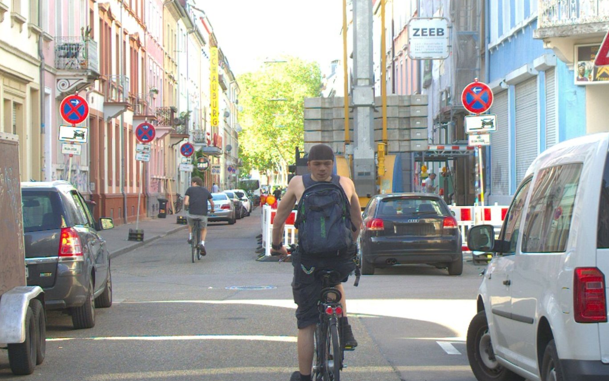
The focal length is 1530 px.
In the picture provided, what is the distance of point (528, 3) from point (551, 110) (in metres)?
4.66

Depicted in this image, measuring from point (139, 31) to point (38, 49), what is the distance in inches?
942

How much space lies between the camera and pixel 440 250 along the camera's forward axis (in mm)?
25856

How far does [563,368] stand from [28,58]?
2840 cm

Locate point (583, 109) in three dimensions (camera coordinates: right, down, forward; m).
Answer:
(5.45, -1.57, 29.84)

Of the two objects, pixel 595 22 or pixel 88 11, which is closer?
pixel 595 22

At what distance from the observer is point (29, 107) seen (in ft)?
122

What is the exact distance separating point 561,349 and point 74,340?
715cm

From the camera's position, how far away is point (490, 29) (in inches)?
1628

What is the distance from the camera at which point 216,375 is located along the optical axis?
12127 mm

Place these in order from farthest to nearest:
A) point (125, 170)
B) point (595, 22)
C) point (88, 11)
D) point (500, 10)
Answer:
point (125, 170) → point (88, 11) → point (500, 10) → point (595, 22)

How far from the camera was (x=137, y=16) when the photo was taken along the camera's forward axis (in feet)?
196

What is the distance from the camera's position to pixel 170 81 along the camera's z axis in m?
76.2

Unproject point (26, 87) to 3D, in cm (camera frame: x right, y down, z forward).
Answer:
(-650, -238, 3567)

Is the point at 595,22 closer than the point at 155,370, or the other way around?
the point at 155,370

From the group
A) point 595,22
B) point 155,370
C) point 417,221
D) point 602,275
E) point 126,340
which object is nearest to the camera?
point 602,275

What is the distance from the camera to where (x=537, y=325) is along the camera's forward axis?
31.6 feet

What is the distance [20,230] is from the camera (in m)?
13.0

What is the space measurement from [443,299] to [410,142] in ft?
64.1

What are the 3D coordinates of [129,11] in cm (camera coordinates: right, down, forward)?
(-667, -674, 5809)

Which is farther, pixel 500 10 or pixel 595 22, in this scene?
pixel 500 10

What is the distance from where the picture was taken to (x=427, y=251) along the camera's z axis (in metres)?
25.9

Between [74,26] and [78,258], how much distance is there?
28.8 m
